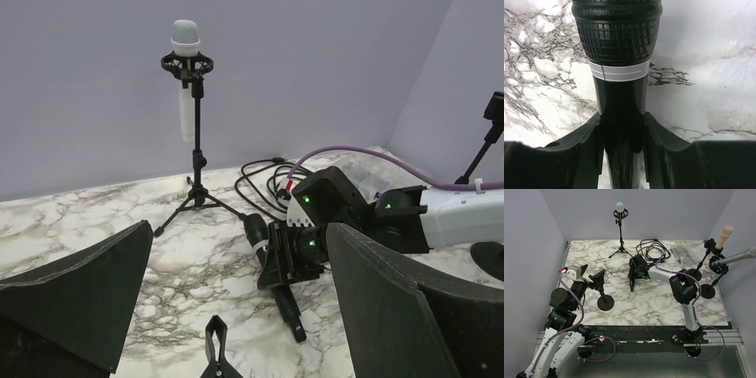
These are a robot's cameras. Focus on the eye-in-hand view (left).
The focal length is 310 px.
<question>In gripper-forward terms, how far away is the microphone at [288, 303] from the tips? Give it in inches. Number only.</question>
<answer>4.0</answer>
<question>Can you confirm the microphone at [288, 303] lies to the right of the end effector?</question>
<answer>Yes.</answer>
